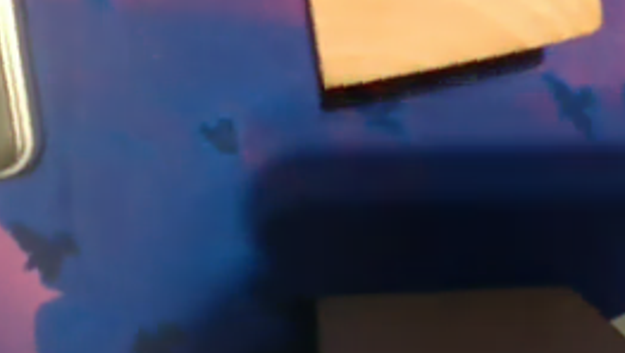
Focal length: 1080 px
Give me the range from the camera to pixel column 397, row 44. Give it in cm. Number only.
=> 18.5
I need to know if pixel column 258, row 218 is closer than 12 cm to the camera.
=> no
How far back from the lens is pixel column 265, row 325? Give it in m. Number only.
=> 0.249
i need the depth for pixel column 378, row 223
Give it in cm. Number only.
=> 24.5
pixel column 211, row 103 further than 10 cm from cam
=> yes
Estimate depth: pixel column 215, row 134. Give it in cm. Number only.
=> 23.8
